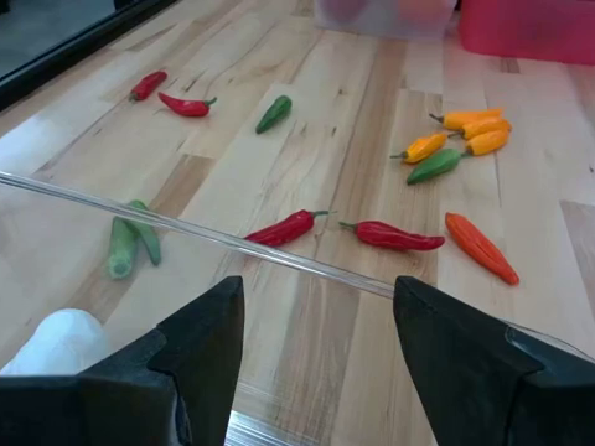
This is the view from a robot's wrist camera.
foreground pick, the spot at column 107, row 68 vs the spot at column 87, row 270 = The spot at column 87, row 270
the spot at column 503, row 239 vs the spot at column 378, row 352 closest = The spot at column 378, row 352
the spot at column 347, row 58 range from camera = 18.8 in
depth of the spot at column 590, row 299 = 9.5 in
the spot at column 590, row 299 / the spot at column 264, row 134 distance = 10.4 in
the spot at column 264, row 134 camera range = 14.0 in
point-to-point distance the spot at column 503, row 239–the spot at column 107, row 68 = 16.8 in
